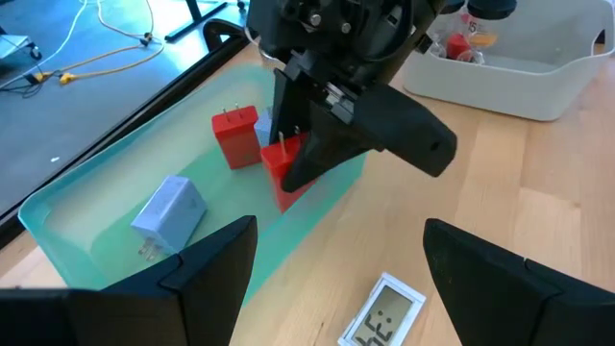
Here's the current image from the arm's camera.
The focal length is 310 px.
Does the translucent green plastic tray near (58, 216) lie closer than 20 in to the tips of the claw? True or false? True
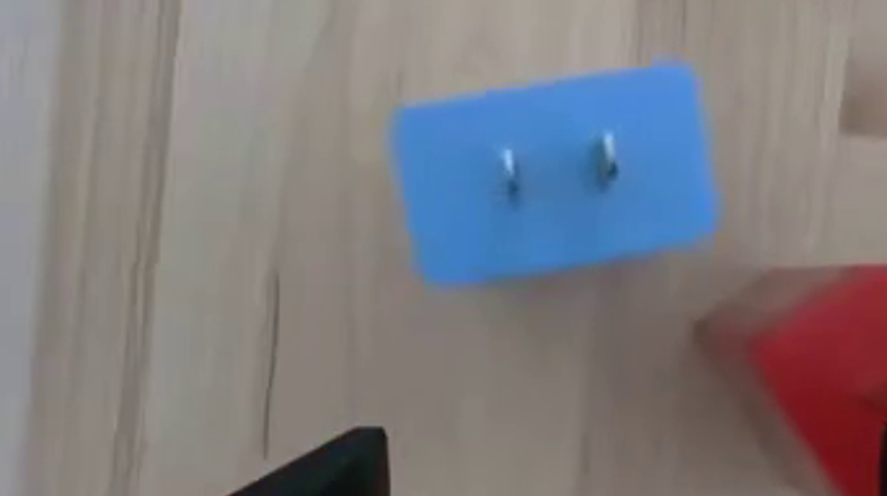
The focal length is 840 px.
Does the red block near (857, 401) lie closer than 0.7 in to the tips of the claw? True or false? False
